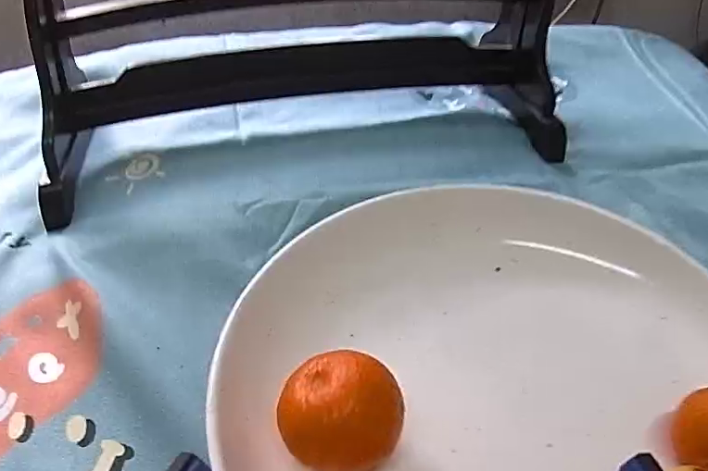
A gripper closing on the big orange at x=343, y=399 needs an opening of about 45 mm.
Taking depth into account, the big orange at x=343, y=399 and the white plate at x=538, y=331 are 119 mm apart.
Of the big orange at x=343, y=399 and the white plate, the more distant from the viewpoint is the white plate.
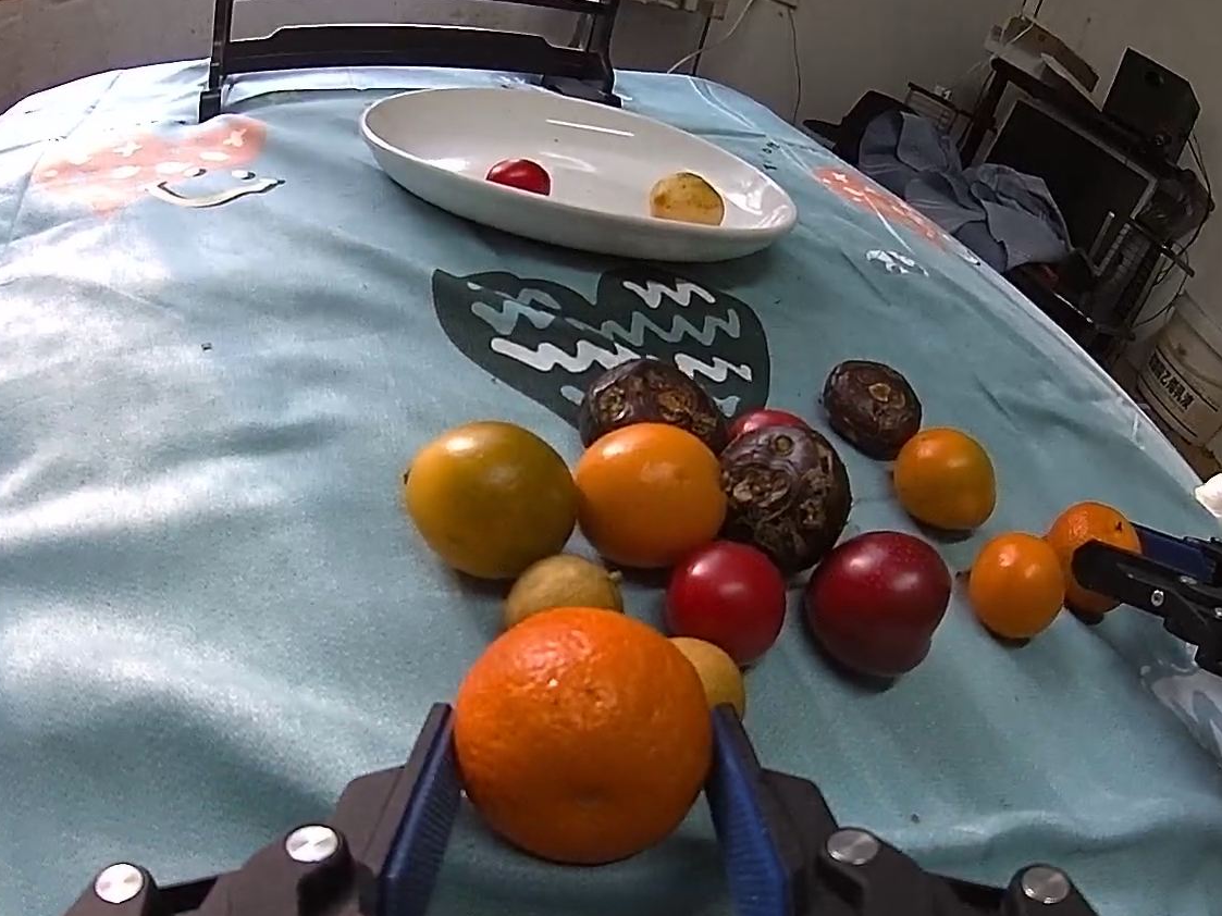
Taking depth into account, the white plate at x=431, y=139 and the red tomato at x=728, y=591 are 354 mm apart.
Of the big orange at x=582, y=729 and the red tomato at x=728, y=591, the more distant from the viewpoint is the red tomato.
